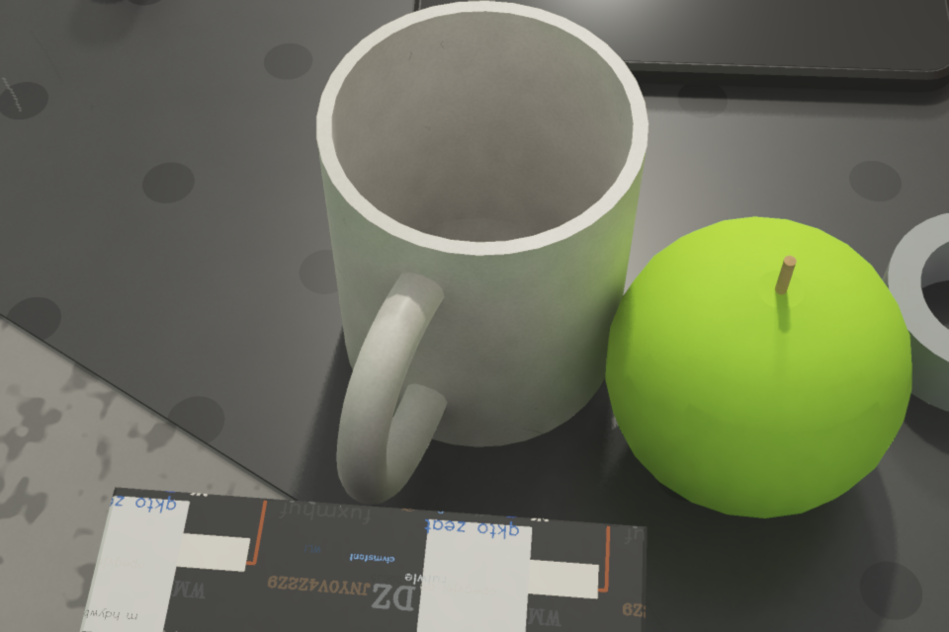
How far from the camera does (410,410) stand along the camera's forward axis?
0.319 m

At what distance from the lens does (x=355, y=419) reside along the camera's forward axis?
0.276 metres

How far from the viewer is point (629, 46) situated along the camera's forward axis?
15.71 inches

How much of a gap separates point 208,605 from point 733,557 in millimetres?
128

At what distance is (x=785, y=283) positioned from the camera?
28.8 centimetres

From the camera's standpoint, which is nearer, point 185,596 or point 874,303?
point 185,596

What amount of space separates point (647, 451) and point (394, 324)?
66 millimetres

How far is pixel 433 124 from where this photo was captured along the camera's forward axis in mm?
338

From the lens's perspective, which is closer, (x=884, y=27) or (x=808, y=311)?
(x=808, y=311)

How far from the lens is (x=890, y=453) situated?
1.115 ft

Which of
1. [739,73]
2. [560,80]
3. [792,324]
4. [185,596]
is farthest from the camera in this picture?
[739,73]

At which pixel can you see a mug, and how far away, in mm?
(474, 169), 355 mm

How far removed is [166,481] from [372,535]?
95 mm

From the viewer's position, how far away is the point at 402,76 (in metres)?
0.319

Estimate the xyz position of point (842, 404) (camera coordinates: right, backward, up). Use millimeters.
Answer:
(73, -288, -18)

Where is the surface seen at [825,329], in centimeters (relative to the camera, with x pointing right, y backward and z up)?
(7.0, -28.8, -0.3)

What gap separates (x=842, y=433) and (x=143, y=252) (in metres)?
0.183

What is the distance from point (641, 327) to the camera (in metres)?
0.301
